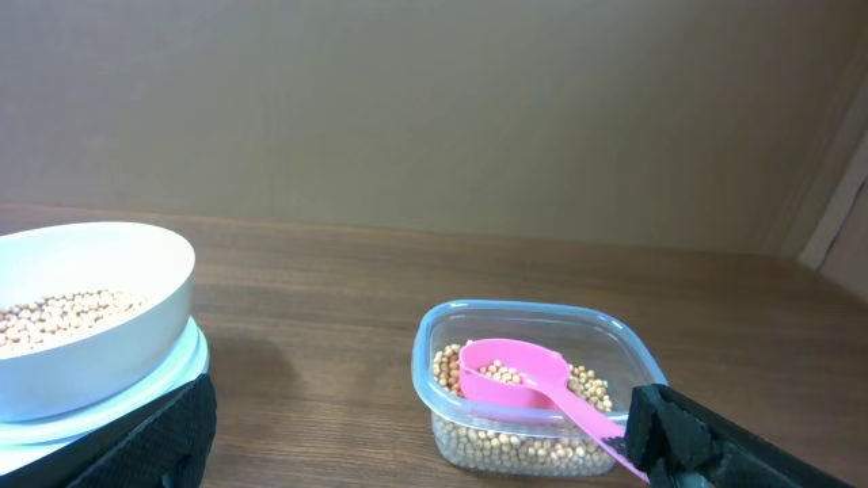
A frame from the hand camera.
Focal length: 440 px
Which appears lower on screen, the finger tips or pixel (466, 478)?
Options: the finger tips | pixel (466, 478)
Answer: pixel (466, 478)
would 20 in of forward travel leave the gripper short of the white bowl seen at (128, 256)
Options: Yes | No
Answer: No
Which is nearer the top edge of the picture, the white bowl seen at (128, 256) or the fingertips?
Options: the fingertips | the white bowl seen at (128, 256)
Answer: the white bowl seen at (128, 256)
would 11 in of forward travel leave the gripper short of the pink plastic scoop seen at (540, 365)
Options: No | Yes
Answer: No
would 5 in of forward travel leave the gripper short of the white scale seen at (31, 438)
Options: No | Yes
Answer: No
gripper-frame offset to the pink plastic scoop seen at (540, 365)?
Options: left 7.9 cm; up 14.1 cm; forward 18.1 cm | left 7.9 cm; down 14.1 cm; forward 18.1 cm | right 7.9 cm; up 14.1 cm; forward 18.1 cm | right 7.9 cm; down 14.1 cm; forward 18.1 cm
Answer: right 7.9 cm; down 14.1 cm; forward 18.1 cm
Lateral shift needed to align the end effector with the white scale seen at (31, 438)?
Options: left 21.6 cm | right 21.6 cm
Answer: left 21.6 cm
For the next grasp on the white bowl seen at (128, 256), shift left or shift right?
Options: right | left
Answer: left
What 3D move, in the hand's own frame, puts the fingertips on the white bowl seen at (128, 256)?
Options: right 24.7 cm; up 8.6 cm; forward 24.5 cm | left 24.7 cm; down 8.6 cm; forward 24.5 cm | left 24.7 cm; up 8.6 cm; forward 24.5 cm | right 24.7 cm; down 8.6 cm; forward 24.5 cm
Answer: left 24.7 cm; down 8.6 cm; forward 24.5 cm
